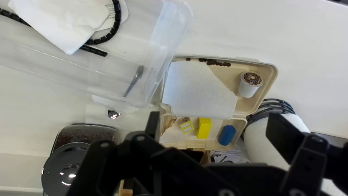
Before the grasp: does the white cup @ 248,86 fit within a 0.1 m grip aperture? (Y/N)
Y

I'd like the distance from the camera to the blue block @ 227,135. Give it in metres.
0.557 m

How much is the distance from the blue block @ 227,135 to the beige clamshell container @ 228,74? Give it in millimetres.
184 mm

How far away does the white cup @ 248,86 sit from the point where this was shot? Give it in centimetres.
43.7 cm

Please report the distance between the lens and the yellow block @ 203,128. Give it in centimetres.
52.4 cm

